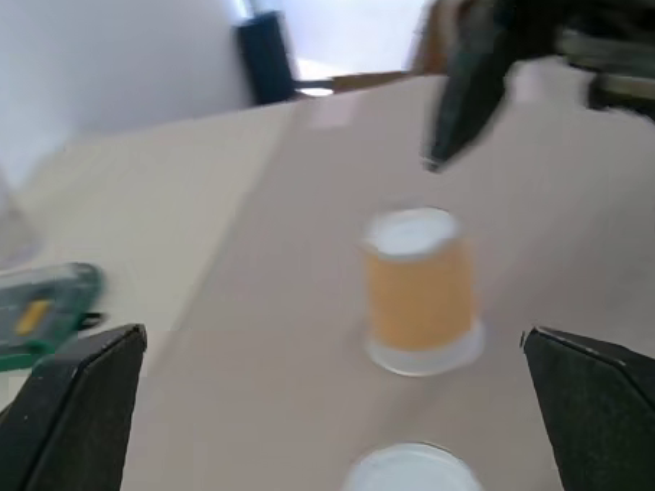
Question: How long is the cup at (424, 325) in reality in cm? A rough figure will do.
Answer: My estimate is 10 centimetres.

Question: Does the width of the cup at (424, 325) exceed 10 centimetres?
Answer: no

Question: How far away from the viewer does the cup at (424, 325) sit in cm? A rough figure will do.
Answer: Its depth is about 33 centimetres.

